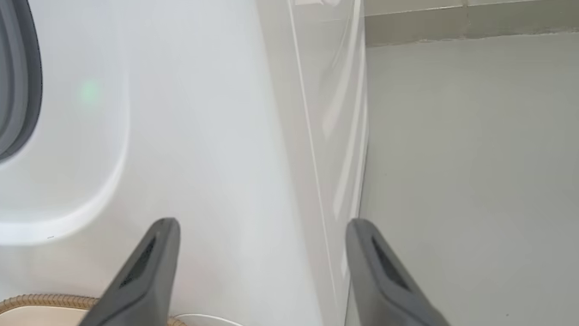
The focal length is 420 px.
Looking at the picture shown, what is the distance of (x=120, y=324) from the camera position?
7.0cm

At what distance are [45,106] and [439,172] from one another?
0.536 m

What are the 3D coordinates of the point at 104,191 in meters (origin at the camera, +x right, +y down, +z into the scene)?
(-0.136, 0.021, 0.297)

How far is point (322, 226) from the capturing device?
0.310 metres

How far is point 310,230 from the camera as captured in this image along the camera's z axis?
11.24 inches

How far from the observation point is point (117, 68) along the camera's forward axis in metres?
0.223

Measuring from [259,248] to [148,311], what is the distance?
8.36 inches

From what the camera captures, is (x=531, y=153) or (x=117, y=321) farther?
(x=531, y=153)

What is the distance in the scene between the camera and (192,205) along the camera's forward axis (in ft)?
0.886

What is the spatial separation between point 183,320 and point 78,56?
0.270 m

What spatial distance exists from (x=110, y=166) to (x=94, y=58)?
84 mm

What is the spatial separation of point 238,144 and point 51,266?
0.278 meters

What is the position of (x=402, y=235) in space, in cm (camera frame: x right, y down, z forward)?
(14.7, 9.5, 56.5)

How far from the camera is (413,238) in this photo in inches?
22.16

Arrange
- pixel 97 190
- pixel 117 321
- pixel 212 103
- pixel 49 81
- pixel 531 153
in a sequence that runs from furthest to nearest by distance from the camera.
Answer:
pixel 531 153 > pixel 97 190 > pixel 49 81 > pixel 212 103 > pixel 117 321

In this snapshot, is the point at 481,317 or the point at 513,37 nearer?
the point at 481,317

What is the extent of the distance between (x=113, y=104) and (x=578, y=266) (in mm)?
524

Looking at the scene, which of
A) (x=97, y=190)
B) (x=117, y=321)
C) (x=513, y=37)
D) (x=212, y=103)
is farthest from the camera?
(x=513, y=37)

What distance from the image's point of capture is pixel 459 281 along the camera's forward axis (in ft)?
1.666

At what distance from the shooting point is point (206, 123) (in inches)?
8.60

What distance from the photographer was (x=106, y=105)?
0.247 metres

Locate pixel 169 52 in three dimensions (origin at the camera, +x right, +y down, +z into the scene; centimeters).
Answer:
(-5.7, -5.2, 19.2)

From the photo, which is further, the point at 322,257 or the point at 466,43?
the point at 466,43
